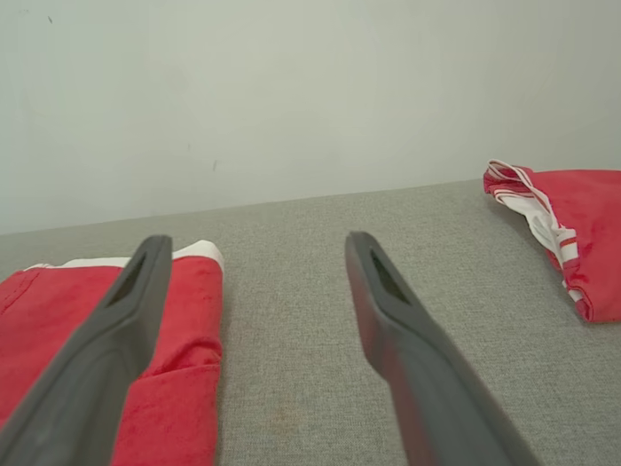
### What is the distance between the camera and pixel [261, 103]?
about 60.5 cm

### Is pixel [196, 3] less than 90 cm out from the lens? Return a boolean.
true

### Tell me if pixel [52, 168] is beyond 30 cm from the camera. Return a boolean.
true

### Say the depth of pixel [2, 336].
about 24.4 cm

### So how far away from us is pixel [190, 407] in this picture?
about 22.4 cm

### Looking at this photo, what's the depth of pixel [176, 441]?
about 21.1 cm

